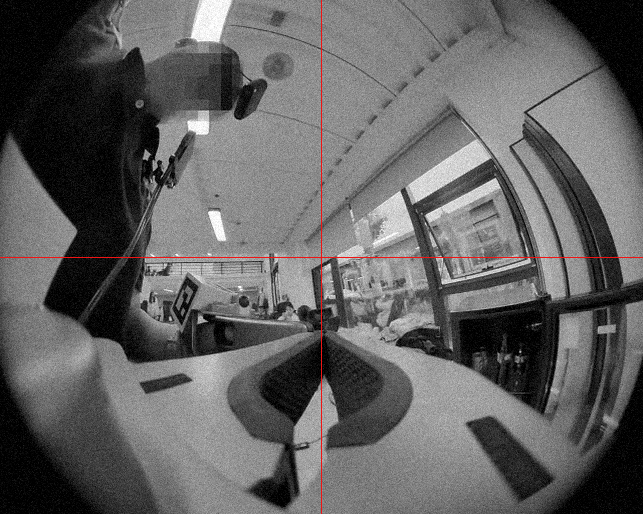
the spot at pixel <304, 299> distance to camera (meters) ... 3.43
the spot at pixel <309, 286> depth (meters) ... 3.53
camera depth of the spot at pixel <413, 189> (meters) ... 1.43
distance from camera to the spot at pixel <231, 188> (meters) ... 2.02
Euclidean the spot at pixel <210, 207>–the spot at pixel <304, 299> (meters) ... 2.71
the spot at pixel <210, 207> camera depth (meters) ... 2.27
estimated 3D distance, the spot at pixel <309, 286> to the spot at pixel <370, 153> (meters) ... 2.90
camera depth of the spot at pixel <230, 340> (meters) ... 0.15
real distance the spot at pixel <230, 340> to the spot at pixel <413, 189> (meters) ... 1.88
